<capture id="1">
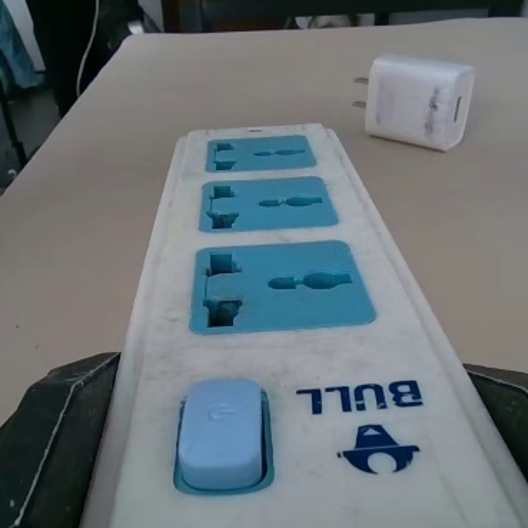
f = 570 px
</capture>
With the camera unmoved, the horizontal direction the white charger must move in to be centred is left.
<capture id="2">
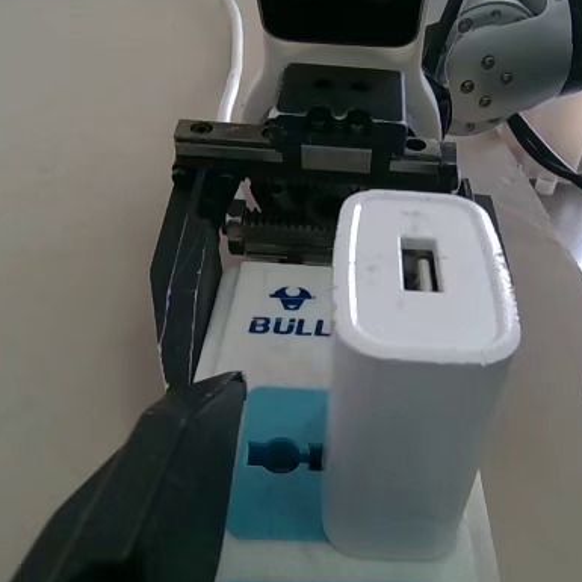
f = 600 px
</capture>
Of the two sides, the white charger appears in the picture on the right.
